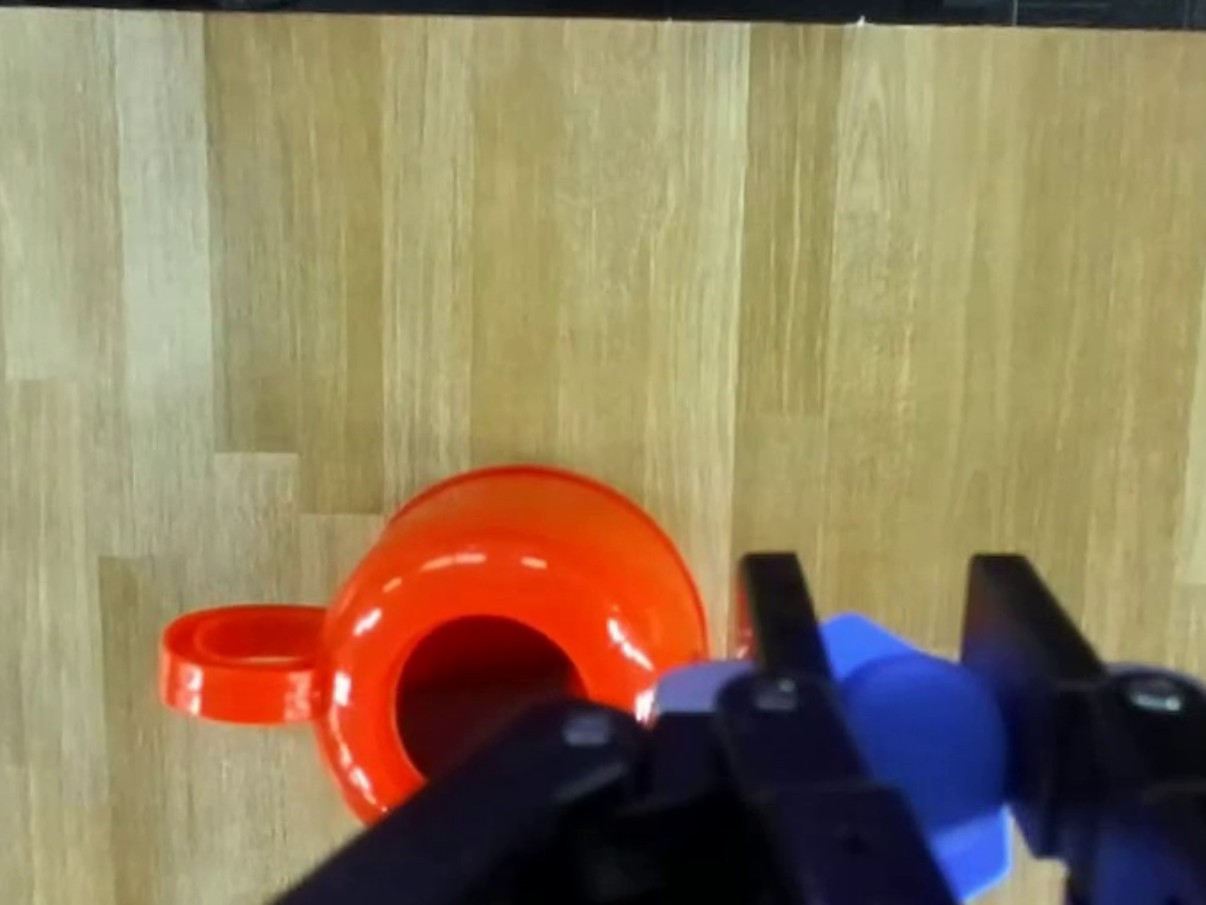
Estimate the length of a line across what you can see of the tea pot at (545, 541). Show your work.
Real span ≈ 13.2 cm
Edges: (234, 725), (669, 539)
Span in pixels = √((669 − 234)² + (725 − 539)²) = 473 px
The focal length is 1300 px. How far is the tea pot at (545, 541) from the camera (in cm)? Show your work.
Distance from the camera = focal length × real span ÷ span in pixels = 1300 × 13.2 ÷ 473 = 36.3 cm
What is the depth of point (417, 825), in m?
0.105
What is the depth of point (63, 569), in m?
0.424
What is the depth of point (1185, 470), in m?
0.399
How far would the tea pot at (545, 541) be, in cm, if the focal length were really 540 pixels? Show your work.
Distance from the camera = focal length × real span ÷ span in pixels = 540 × 13.2 ÷ 473 = 15.1 cm
